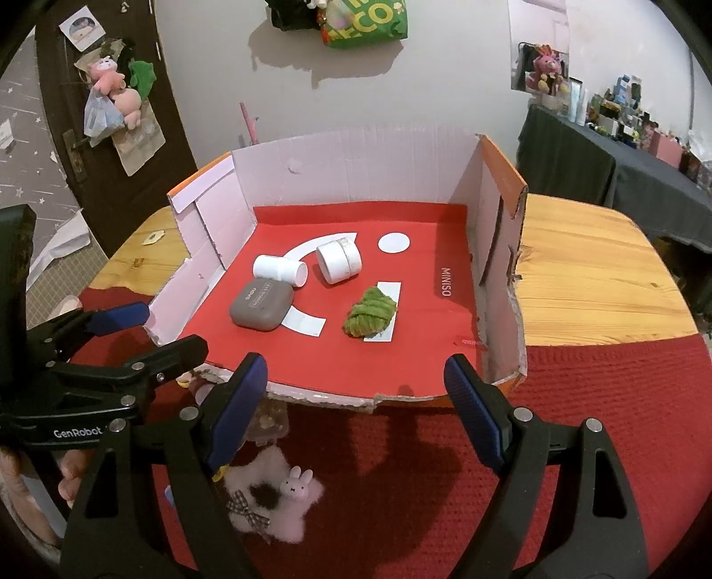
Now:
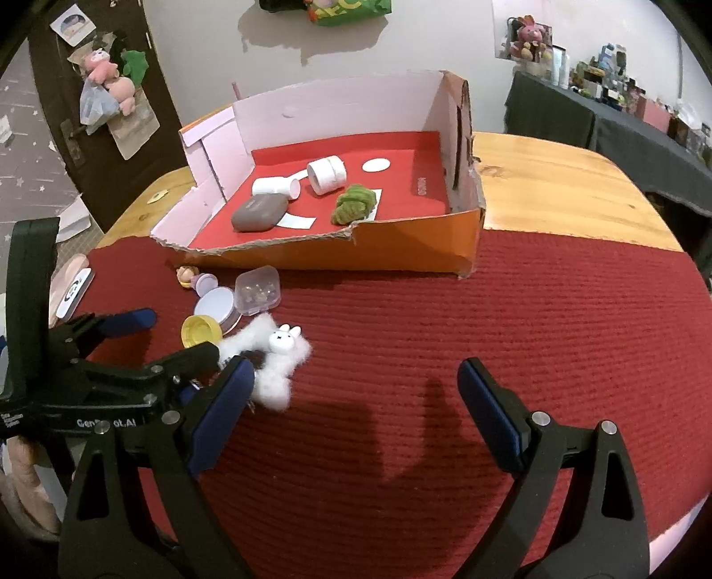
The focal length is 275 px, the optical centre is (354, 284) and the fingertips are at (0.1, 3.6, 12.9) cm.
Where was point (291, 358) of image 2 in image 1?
[304, 504]
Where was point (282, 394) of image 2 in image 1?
[295, 533]
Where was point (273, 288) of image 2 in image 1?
[282, 419]
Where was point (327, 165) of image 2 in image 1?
[339, 251]
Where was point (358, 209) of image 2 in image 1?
[377, 326]
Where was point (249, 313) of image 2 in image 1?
[256, 442]
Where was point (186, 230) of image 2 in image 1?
[179, 311]
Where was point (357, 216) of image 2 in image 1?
[374, 332]
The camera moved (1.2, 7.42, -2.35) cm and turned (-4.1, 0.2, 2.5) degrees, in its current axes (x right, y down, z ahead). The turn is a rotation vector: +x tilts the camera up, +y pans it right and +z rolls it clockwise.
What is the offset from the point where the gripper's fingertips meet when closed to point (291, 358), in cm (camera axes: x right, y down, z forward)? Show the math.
Match in image 1: (304, 504)
Lens distortion: too large to triangulate
Depth ≈ 14.7 cm
Right of the camera ≈ -3.5 cm
Down from the camera ≈ 4.1 cm
From the fingertips = (right, down, depth) - fingertips = (-3.5, 4.1, 14.7) - (0.1, 3.6, 12.9) = (-3.6, 0.5, 1.8) cm
Between the fingers? no
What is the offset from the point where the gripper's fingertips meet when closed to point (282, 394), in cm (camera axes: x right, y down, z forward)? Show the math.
Match in image 1: (295, 533)
Lens distortion: too large to triangulate
Depth ≈ 13.5 cm
Right of the camera ≈ -3.8 cm
Down from the camera ≈ 5.9 cm
From the fingertips = (right, down, depth) - fingertips = (-3.8, 5.9, 13.5) - (0.1, 3.6, 12.9) = (-3.9, 2.3, 0.6) cm
Between the fingers? no
